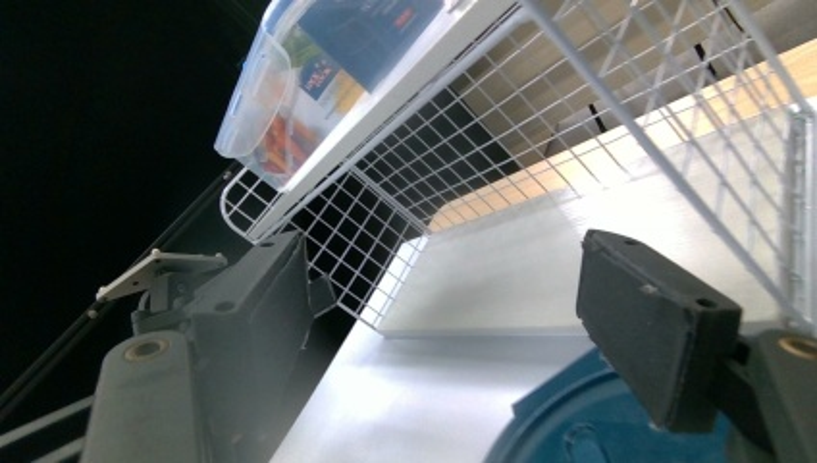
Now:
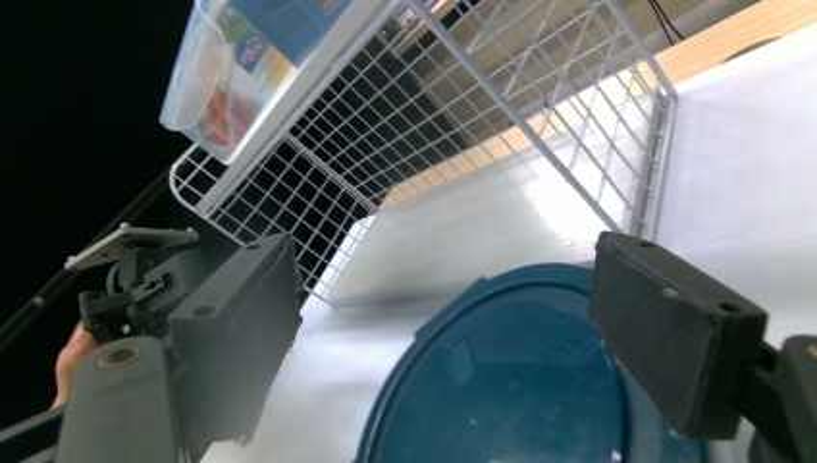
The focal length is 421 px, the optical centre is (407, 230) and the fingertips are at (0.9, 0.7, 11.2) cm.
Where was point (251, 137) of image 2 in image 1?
[313, 168]
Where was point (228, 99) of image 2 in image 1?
[288, 126]
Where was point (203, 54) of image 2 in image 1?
[265, 80]
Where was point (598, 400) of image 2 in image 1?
out of view
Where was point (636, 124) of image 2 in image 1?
[769, 146]
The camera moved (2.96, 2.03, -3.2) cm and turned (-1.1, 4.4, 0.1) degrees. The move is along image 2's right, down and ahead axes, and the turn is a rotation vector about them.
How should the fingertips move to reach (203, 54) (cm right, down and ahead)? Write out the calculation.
In image 1: (265, 80)
Lens distortion: small, but the shift is too small to rely on once the turn is undone
Depth ≈ 26.6 cm
Right of the camera ≈ -13.1 cm
Down from the camera ≈ -11.2 cm
From the fingertips = (right, down, depth) − fingertips = (-13.1, -11.2, 26.6) − (0.9, 0.7, 11.2) = (-14.0, -11.9, 15.4) cm
Between the fingers? no
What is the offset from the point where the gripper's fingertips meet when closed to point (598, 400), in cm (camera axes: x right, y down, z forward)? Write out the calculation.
In image 1: out of view, so can't triangulate
Depth ≈ 12.3 cm
Right of the camera = (x − centre x) × depth ÷ focal length = (598 − 407) × 12.3 ÷ 421 = 5.6 cm
Down from the camera = (y − centre y) × depth ÷ focal length = (400 − 230) × 12.3 ÷ 421 = 5.0 cm
From the fingertips = (right, down, depth) − fingertips = (5.6, 5.0, 12.3) − (0.9, 0.7, 11.2) = (4.7, 4.3, 1.1) cm
Between the fingers? no
